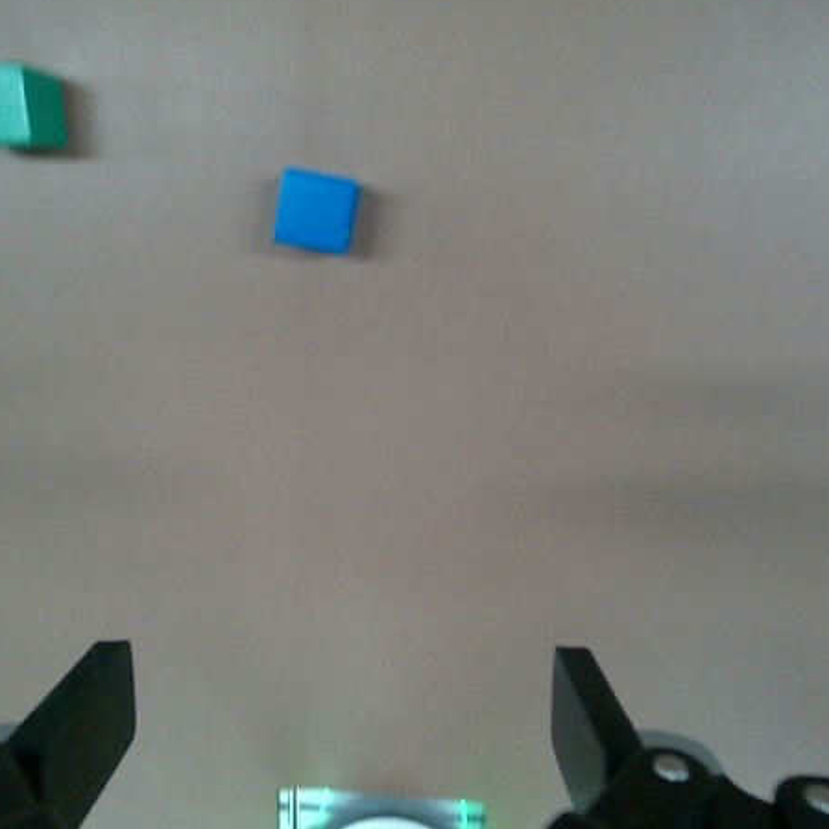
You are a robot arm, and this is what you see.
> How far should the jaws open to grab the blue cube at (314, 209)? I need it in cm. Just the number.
5.2
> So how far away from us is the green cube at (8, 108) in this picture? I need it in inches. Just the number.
18.2
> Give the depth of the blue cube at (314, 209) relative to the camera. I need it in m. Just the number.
0.473
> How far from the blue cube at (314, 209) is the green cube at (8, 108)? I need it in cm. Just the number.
21.0
